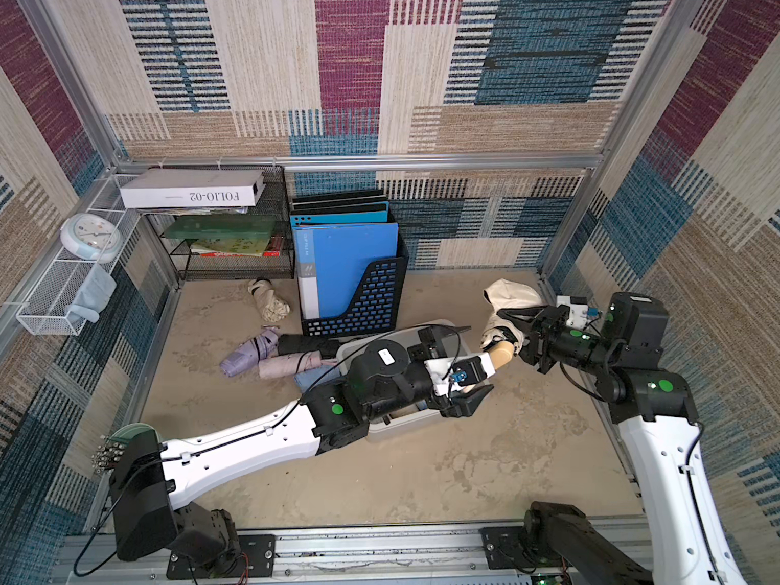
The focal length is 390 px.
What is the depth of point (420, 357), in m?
0.58
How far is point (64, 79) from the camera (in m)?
0.78
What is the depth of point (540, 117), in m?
0.90
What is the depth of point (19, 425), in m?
0.67
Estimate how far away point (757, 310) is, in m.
0.62
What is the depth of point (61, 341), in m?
0.78
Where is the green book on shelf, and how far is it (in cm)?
(192, 227), 99.4 cm
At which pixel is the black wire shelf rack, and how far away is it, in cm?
(256, 241), 104.0 cm
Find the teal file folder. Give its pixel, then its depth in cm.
(376, 212), 95.6 cm
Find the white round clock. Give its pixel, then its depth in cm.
(95, 238), 76.6 cm
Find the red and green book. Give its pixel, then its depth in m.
(272, 247), 1.035 m
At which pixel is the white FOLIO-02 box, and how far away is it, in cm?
(246, 186), 80.6 cm
